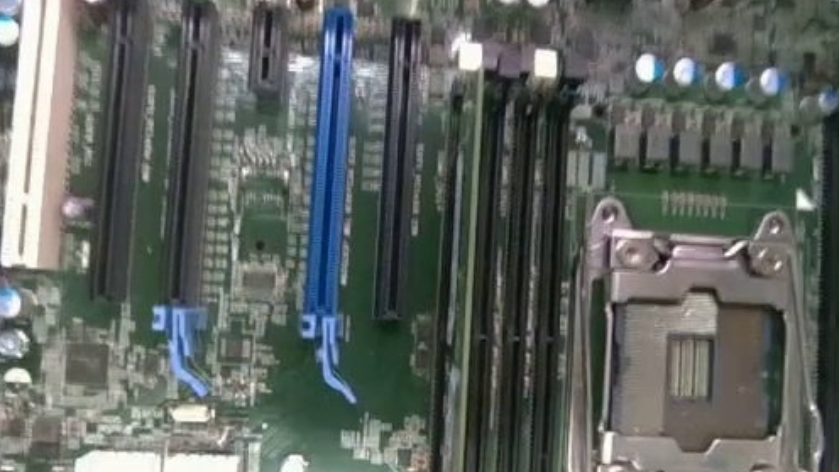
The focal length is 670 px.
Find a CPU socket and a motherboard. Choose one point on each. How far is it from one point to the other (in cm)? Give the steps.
CPU socket: at (692, 400), depth ≈ 20.7 cm
Motherboard: at (523, 183), depth ≈ 20.5 cm
Difference across the image ≈ 8.6 cm
Depth difference = 20.7 − 20.5 = 0.2 cm
Distance = √(difference across the image² + depth difference²) = √(8.6² + 0.2²) = 8.6 cm
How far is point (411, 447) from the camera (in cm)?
20.0
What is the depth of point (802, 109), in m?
0.218
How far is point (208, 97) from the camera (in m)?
0.198
